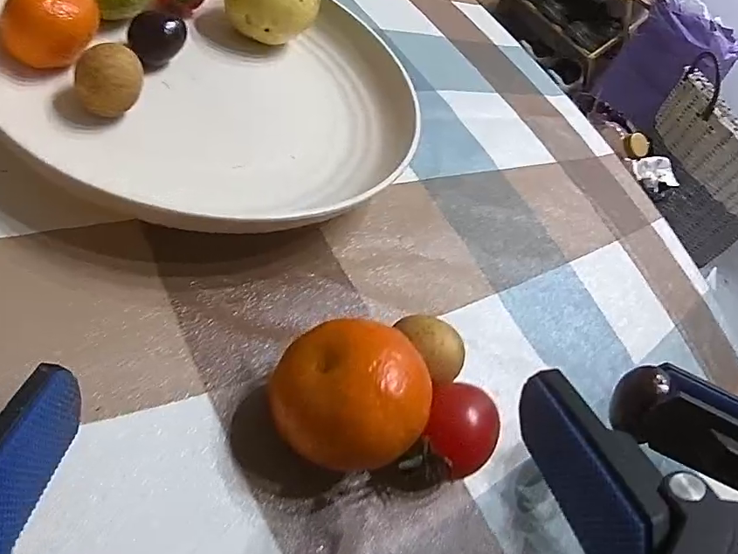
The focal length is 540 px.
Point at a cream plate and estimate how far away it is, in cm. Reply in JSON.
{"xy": [242, 134], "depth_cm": 22.0}
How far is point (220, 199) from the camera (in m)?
0.191
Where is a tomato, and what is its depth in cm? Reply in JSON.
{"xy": [465, 425], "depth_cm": 13.7}
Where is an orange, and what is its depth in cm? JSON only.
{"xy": [348, 391], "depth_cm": 12.2}
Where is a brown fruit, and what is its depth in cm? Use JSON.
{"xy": [106, 71], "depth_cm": 18.1}
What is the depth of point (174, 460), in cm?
13.0
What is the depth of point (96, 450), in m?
0.124
